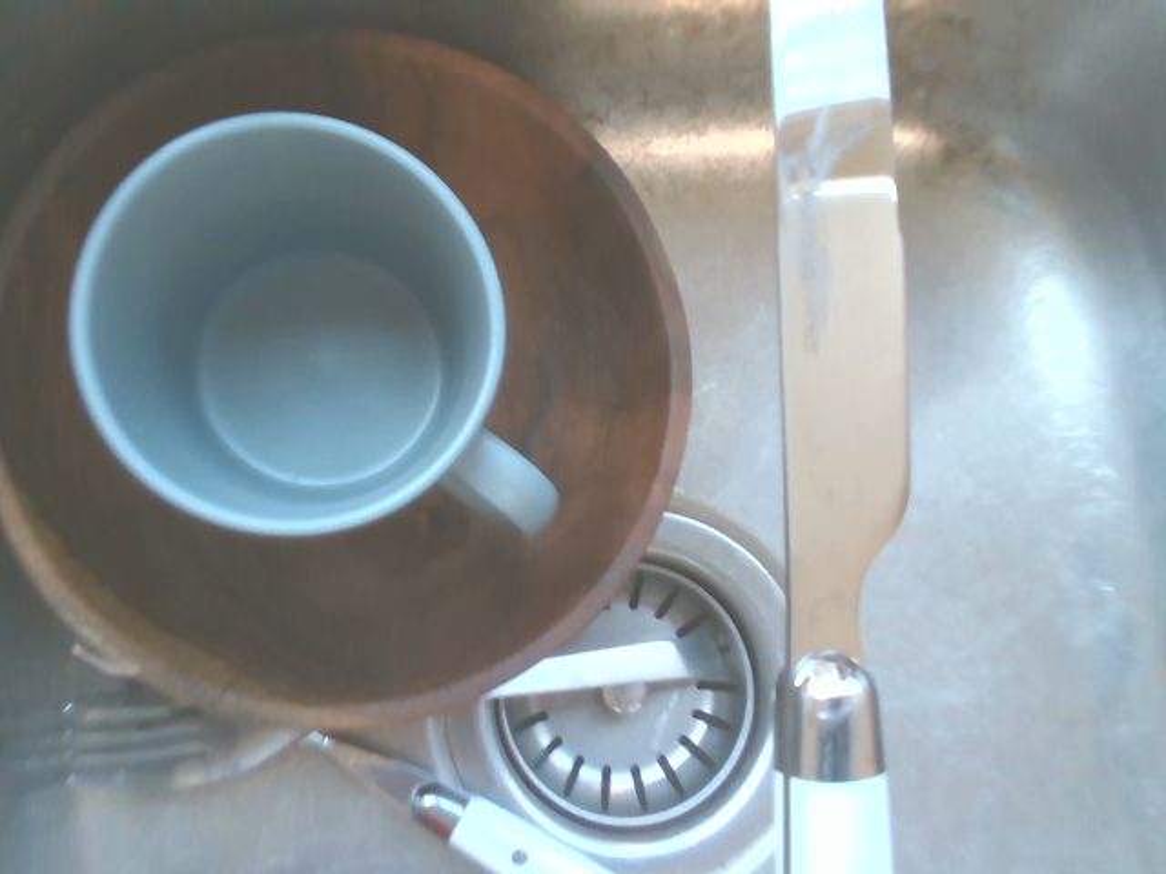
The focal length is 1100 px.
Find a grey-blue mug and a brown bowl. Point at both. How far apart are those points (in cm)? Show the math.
Grey-blue mug: at (294, 328), depth ≈ 29.4 cm
Brown bowl: at (585, 492), depth ≈ 31.2 cm
Offset in the image plane ≈ 8.9 cm
Depth offset = 31.2 − 29.4 = 1.8 cm
Straight-line distance = √(offset in the image plane² + depth offset²) = √(8.9² + 1.8²) = 9.1 cm
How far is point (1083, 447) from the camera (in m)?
0.349
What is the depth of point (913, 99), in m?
0.342
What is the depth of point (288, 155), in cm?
25.0
